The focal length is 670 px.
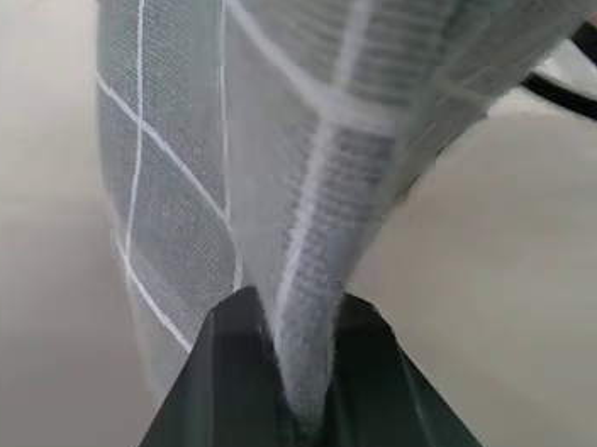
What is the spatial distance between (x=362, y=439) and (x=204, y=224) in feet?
0.216

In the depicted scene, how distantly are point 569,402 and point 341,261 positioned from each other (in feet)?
0.430

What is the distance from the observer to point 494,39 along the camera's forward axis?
0.069 m

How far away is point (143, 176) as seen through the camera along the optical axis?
13.8cm

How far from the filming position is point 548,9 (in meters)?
0.071

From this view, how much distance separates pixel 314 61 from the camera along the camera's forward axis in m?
0.066

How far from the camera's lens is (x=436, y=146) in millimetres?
69

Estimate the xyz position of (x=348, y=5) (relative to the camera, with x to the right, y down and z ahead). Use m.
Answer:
(0.005, -0.021, 0.065)

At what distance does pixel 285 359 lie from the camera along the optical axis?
67mm

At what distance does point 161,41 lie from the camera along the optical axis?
0.121 m

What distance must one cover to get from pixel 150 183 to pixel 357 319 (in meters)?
0.072

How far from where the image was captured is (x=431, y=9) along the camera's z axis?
6.5 centimetres

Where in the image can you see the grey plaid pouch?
(255, 105)

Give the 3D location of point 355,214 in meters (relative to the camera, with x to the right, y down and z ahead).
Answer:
(0.005, -0.001, 0.064)

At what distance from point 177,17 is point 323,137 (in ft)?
0.202
